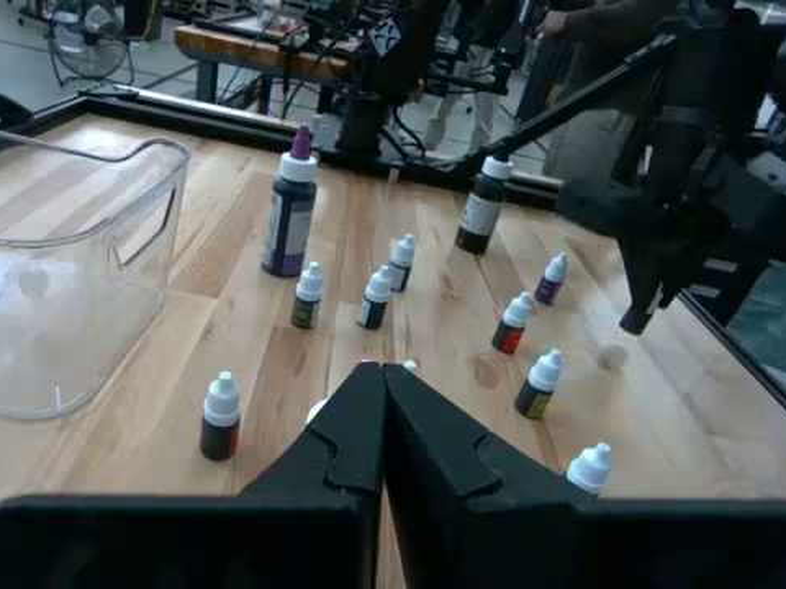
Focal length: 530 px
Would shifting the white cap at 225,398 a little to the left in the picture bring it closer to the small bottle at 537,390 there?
No
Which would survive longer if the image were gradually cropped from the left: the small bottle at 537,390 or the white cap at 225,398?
The small bottle
